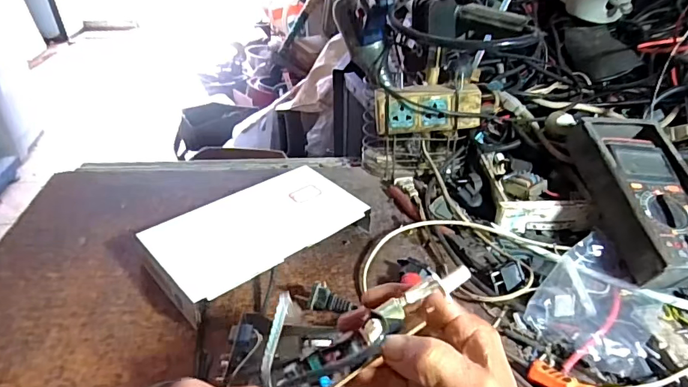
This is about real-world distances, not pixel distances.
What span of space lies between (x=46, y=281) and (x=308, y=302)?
26.9 centimetres

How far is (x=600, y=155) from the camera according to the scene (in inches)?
20.52

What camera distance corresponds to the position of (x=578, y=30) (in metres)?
0.81

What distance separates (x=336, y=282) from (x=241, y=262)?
101 millimetres

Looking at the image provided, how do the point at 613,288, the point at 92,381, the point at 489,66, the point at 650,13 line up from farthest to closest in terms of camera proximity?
1. the point at 650,13
2. the point at 489,66
3. the point at 613,288
4. the point at 92,381

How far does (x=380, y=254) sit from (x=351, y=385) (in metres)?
0.23

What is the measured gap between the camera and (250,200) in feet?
1.86

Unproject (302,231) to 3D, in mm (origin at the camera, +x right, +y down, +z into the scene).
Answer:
(-45, 42, 528)

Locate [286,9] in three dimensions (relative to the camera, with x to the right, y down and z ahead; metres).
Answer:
(-0.328, -1.063, 2.718)

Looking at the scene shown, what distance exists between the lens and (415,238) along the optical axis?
0.57m

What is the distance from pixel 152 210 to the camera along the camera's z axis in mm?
607

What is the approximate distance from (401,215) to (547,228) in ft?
0.59

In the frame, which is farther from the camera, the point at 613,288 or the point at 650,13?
the point at 650,13

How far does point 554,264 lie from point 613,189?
4.21 inches

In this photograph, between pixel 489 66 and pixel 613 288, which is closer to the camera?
pixel 613 288

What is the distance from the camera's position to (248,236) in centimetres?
52.1

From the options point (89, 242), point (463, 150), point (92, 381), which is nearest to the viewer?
point (92, 381)

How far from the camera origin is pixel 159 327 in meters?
0.46

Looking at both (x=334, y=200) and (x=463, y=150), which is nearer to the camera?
(x=334, y=200)

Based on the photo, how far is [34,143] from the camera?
2441 mm

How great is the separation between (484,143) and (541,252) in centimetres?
19.8

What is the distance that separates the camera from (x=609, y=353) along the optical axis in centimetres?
41.4

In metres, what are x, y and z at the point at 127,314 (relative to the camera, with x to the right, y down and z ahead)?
(-0.206, 0.115, 0.475)
